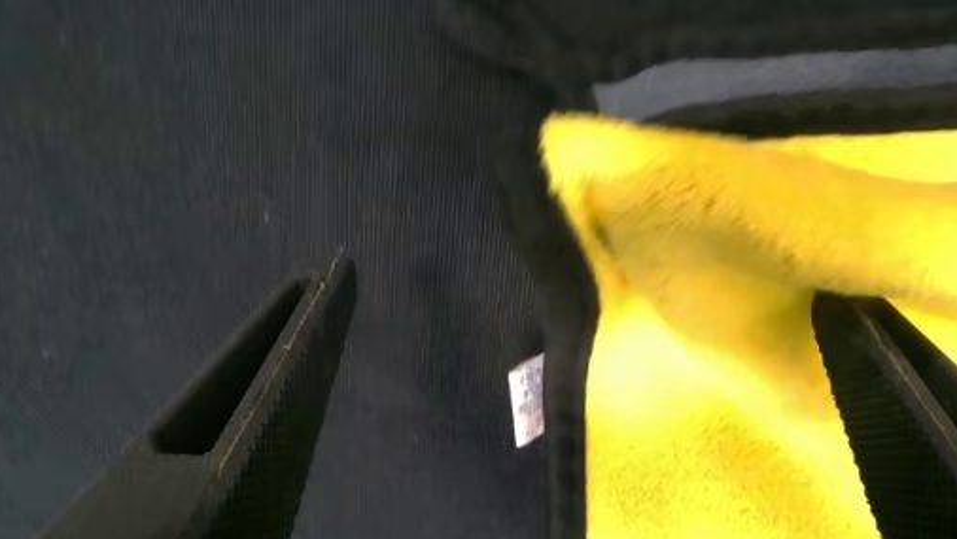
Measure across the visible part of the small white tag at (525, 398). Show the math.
Physical span ≈ 2.4 cm
Opposite edges: (525, 360), (527, 443)
Span in the image = sqrt((527 - 525)^2 + (443 - 360)^2) = 83 px
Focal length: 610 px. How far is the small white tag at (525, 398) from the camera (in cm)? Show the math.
Depth = focal length * physical span / span in the image = 610 * 2.4 / 83 = 17.6 cm
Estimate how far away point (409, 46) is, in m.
0.144
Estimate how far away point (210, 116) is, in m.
0.150
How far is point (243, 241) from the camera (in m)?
0.160
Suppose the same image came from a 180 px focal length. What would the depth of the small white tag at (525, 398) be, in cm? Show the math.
Depth = focal length * physical span / span in the image = 180 * 2.4 / 83 = 5.2 cm
